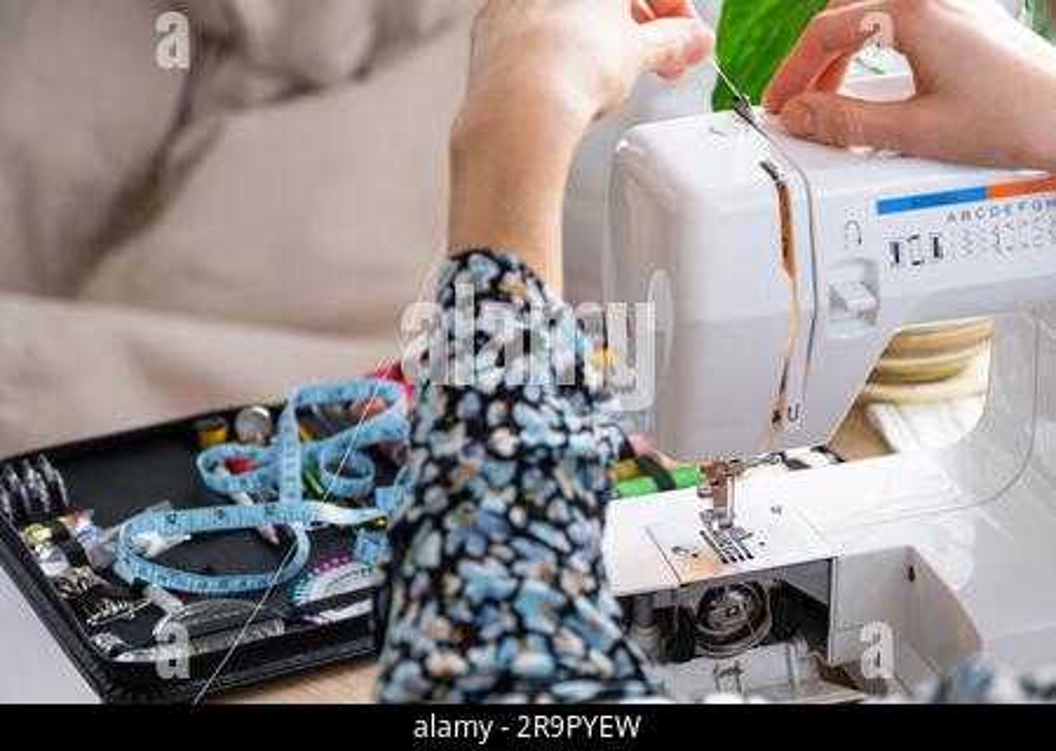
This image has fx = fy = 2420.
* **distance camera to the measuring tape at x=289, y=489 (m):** 1.43
